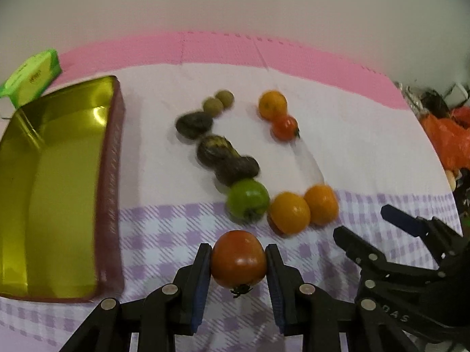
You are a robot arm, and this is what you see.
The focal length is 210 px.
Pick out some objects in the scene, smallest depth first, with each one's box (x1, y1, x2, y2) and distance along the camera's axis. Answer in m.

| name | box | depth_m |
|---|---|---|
| green tomato | [226, 179, 270, 223] | 0.170 |
| orange fruit | [269, 192, 310, 235] | 0.175 |
| dark avocado | [215, 156, 260, 186] | 0.178 |
| orange fruit | [304, 184, 339, 226] | 0.183 |
| dark avocado | [197, 135, 239, 168] | 0.195 |
| dark avocado | [175, 112, 213, 140] | 0.197 |
| small green fruit | [203, 97, 224, 117] | 0.228 |
| orange fruit | [258, 90, 287, 121] | 0.233 |
| small green fruit | [215, 90, 234, 110] | 0.238 |

